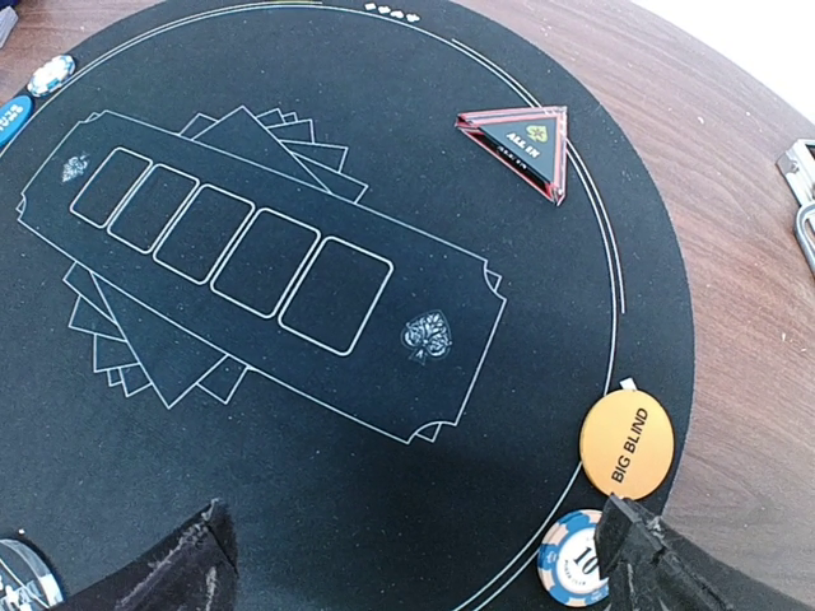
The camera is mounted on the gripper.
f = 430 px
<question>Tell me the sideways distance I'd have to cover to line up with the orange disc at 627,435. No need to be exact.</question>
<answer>Right 9 cm</answer>
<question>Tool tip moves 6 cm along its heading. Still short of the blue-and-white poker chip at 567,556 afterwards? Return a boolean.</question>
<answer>False</answer>
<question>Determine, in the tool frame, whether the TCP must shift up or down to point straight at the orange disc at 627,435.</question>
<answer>Down</answer>
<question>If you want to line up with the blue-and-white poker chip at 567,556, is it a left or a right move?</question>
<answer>Right</answer>
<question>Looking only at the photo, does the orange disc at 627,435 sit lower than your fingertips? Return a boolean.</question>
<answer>False</answer>
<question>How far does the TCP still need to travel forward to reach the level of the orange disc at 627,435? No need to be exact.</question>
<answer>Approximately 6 cm</answer>
